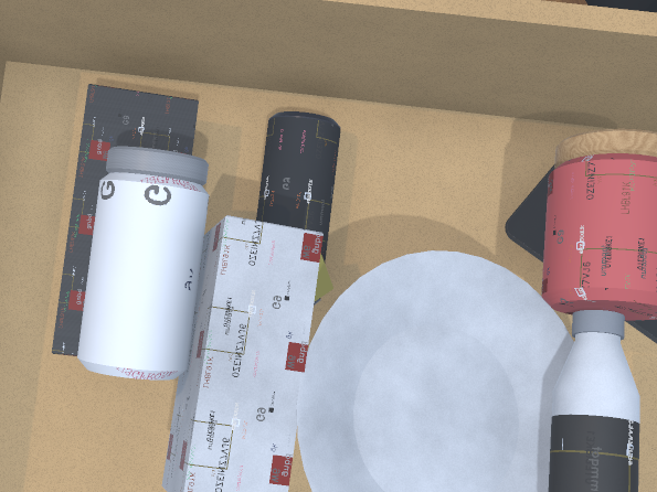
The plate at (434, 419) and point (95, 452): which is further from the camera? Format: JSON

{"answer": "point (95, 452)"}

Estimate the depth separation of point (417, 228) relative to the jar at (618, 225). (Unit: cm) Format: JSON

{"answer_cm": 18.1}

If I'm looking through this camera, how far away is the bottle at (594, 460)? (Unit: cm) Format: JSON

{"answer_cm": 54.8}

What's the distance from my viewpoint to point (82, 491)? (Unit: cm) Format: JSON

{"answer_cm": 71.5}

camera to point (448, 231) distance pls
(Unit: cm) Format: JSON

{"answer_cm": 73.5}

